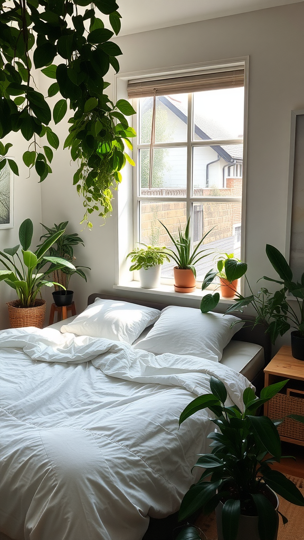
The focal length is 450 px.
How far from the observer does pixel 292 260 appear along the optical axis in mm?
3064

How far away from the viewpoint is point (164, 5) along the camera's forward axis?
3.03m

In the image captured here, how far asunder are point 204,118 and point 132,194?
892 millimetres

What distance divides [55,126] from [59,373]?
2415mm

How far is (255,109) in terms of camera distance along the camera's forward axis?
3.13 meters

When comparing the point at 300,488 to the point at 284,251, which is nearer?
the point at 300,488

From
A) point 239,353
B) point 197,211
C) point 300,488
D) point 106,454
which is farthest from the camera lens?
point 197,211

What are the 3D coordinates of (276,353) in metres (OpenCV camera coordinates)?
(0.87, 0.58, 3.12)

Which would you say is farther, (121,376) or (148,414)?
(121,376)

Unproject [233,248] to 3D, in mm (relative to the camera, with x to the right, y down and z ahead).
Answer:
(651, -172, 3590)

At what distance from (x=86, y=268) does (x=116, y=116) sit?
3.42m

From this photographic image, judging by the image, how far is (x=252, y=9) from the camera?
303 centimetres

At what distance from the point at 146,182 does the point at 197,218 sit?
0.58 m

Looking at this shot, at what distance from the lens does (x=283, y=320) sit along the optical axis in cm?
299

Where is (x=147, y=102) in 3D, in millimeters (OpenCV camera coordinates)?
(-38, -1423, 3797)

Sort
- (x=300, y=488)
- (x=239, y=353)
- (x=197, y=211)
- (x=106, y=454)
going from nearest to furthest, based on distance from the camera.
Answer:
(x=106, y=454) → (x=300, y=488) → (x=239, y=353) → (x=197, y=211)

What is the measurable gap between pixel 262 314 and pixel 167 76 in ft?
6.61

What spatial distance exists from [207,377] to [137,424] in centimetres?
59

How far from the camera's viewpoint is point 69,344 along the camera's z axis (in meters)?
3.06

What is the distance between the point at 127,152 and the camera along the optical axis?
154 inches

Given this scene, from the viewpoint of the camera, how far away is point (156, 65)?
349 centimetres

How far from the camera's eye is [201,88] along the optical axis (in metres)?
3.43

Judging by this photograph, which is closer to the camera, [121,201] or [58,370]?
[58,370]
